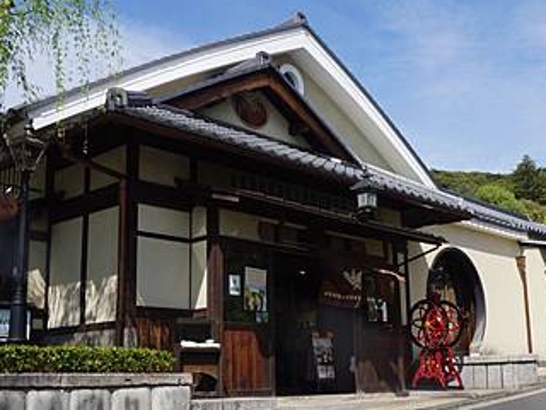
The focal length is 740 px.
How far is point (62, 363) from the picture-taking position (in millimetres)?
8103

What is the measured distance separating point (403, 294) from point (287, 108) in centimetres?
533

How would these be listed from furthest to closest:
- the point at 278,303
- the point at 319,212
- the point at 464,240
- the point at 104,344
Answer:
the point at 464,240 > the point at 278,303 > the point at 319,212 > the point at 104,344

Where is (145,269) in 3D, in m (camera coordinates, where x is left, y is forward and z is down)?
(1.94, 11.38, 0.98)

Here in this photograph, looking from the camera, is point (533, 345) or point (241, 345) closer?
point (241, 345)

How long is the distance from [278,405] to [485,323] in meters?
10.4

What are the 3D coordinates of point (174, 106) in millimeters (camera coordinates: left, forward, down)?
(1651, 12610, -1651)

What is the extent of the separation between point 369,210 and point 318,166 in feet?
4.33

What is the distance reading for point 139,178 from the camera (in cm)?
1157

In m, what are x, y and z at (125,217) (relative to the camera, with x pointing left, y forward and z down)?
(2.19, 11.08, 0.19)

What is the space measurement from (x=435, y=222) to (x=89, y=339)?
913 cm

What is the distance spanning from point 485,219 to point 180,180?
439 inches

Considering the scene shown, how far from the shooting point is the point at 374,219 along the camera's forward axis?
15920mm

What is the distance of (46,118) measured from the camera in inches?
411

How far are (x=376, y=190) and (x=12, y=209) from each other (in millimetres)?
6233

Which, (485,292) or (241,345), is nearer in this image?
(241,345)

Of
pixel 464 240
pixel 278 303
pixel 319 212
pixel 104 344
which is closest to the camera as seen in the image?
pixel 104 344

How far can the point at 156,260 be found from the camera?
37.9 feet

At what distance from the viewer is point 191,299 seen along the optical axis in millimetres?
11877

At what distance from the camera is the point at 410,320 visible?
658 inches

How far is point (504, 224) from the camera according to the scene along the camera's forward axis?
21575 millimetres

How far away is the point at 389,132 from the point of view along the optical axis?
59.4ft

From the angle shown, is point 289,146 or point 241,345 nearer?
point 241,345
